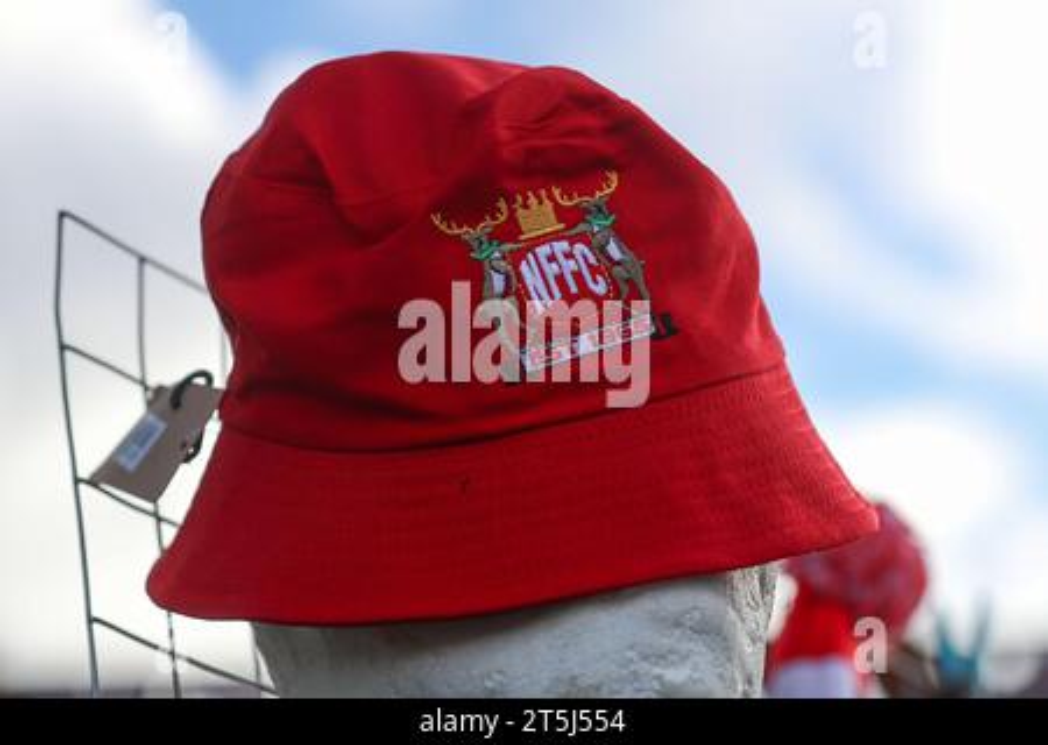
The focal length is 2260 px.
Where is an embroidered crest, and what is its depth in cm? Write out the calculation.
Pixel: (562, 268)
Endpoints: (436, 213), (657, 338)
Size in the image = √((657 - 436)² + (338 - 213)²) = 254 px
Actual size ≈ 9.7 cm
Depth = focal length · actual size / size in the image = 2260 · 9.7 / 254 = 86.3 cm
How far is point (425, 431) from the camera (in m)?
0.85
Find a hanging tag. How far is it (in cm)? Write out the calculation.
Pixel: (159, 441)
Endpoints: (117, 487), (208, 375)
Size in the image = √((208 - 117)² + (487 - 375)²) = 144 px
Actual size ≈ 6.6 cm
Depth = focal length · actual size / size in the image = 2260 · 6.6 / 144 = 103.6 cm
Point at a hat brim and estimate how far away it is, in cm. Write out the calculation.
Pixel: (511, 513)
Endpoints: (154, 569), (839, 471)
Size in the image = √((839 - 154)² + (569 - 471)²) = 692 px
Actual size ≈ 25.8 cm
Depth = focal length · actual size / size in the image = 2260 · 25.8 / 692 = 84.3 cm
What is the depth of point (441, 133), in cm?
90.1
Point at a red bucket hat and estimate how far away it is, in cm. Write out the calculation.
Pixel: (483, 452)
Endpoints: (217, 306), (874, 515)
Size in the image = √((874 - 217)² + (515 - 306)²) = 689 px
Actual size ≈ 26.3 cm
Depth = focal length · actual size / size in the image = 2260 · 26.3 / 689 = 86.3 cm
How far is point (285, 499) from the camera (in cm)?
86.3
